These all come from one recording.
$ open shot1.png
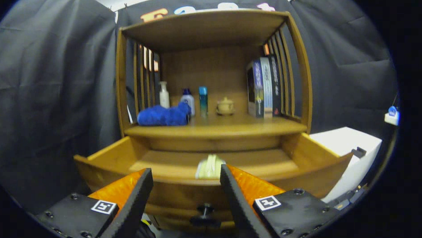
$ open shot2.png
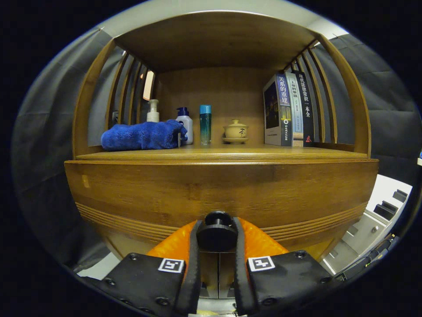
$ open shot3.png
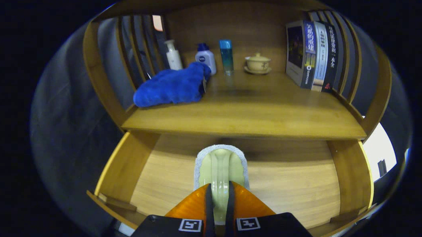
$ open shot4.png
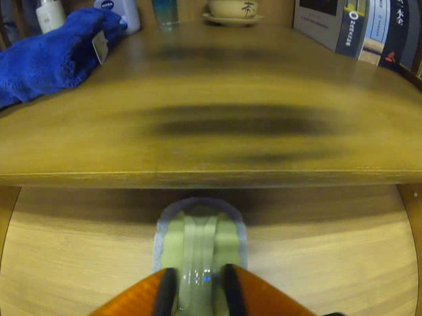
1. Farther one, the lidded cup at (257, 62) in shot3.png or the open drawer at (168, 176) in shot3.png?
the lidded cup
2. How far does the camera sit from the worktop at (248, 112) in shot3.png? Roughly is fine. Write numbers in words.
two hundred sixteen millimetres
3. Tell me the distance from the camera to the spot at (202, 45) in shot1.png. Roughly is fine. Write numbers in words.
six hundred two millimetres
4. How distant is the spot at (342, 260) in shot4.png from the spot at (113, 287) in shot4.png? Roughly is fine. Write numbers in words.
two hundred two millimetres
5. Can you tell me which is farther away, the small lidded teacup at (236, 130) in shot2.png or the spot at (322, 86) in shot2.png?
the small lidded teacup at (236, 130) in shot2.png
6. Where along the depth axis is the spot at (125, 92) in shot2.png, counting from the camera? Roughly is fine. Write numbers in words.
three hundred twenty-eight millimetres
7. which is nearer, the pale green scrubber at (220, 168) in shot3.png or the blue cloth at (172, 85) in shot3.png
the pale green scrubber
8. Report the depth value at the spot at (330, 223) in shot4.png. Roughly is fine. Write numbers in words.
one hundred seventy-one millimetres
